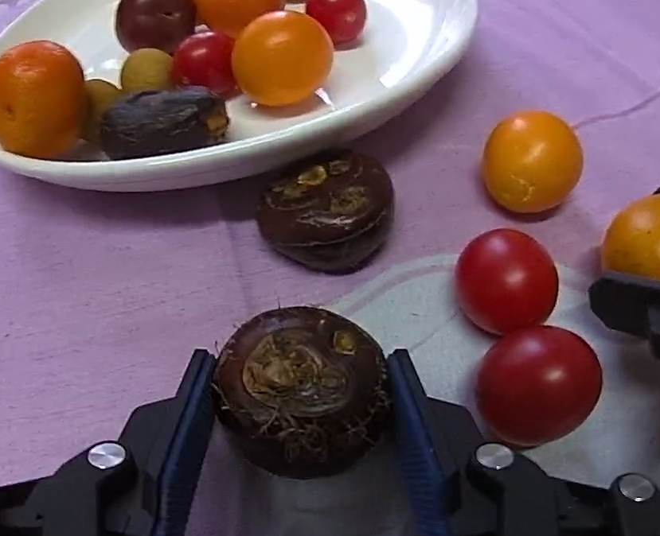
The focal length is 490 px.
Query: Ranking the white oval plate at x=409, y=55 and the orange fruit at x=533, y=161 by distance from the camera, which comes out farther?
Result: white oval plate
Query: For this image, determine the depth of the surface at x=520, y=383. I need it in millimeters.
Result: 103
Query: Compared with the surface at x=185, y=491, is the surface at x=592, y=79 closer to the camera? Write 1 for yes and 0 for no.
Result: 0
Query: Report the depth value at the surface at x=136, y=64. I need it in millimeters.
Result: 177
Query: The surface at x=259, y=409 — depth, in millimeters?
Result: 102
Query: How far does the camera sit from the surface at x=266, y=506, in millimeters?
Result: 112
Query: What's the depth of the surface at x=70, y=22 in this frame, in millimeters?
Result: 241
